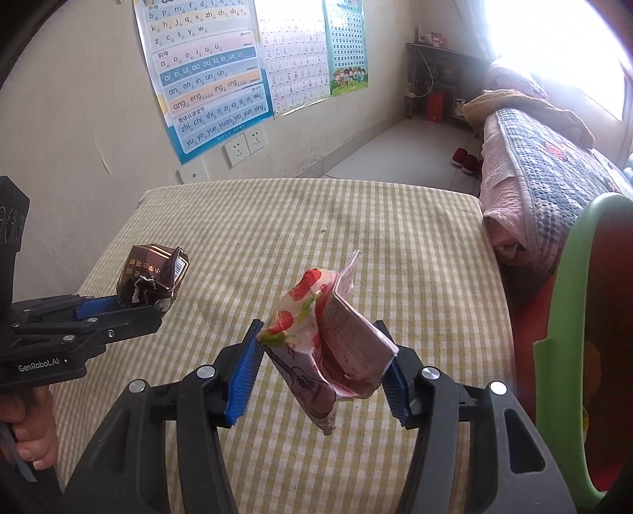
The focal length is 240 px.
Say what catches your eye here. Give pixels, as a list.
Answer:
- green-rimmed red bin [570, 316]

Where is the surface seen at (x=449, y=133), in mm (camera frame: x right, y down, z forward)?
(1068, -1076, 1532)

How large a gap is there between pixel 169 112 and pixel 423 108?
83.52 inches

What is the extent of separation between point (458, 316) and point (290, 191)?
0.244 m

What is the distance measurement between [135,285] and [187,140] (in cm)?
62.2

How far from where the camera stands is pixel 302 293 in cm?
10.4

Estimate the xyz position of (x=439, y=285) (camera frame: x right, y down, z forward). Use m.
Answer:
(0.107, 0.016, 0.195)

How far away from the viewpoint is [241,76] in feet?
1.879

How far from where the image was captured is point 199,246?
259 mm

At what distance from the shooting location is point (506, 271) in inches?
8.45

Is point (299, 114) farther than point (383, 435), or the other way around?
point (299, 114)

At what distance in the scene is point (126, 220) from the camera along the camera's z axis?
503 mm

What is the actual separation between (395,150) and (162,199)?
1.366 m

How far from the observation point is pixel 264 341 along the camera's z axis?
3.80 inches

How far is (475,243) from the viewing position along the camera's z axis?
21.8 cm

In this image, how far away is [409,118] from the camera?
5.691 ft

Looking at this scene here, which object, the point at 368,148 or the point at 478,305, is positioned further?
the point at 368,148

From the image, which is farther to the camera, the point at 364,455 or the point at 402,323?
the point at 402,323
